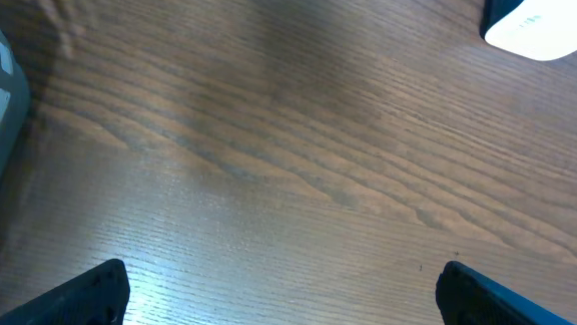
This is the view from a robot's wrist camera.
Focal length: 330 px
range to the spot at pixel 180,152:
242 mm
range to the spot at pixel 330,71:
276 mm
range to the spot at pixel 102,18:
235 mm
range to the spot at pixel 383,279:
275 mm
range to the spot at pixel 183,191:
241 mm
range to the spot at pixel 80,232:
222 mm
